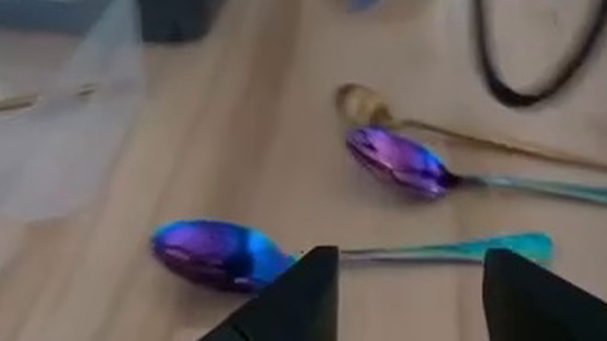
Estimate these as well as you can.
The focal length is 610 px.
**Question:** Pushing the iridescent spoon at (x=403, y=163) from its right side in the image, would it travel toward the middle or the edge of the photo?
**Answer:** the middle

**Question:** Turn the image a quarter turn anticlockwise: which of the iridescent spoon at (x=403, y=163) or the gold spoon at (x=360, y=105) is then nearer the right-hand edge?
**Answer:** the iridescent spoon

